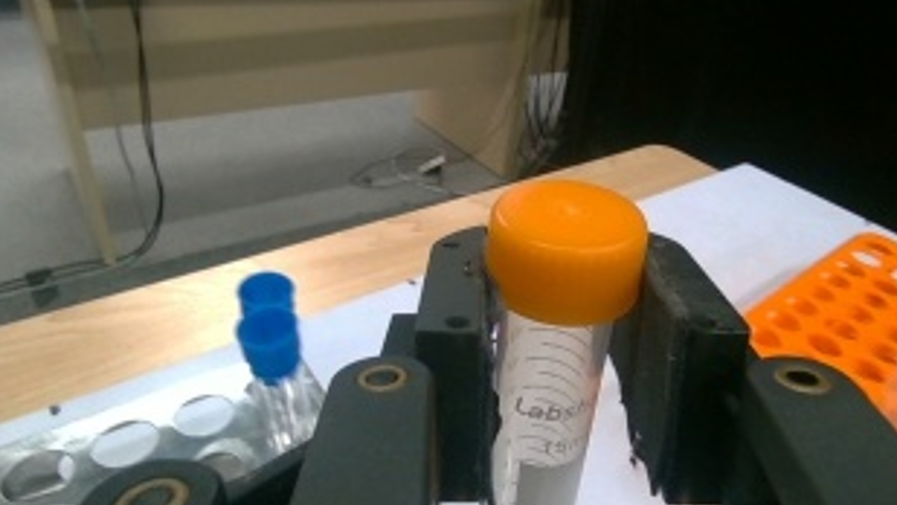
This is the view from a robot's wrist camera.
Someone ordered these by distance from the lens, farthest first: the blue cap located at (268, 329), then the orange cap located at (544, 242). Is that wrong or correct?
Correct
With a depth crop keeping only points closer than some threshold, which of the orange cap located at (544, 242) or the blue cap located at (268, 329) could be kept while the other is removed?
The orange cap
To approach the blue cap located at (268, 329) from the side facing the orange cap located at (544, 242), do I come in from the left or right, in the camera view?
Right
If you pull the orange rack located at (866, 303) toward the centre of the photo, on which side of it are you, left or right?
Left
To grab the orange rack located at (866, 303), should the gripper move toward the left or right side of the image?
Right
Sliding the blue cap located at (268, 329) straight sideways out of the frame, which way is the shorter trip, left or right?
Left
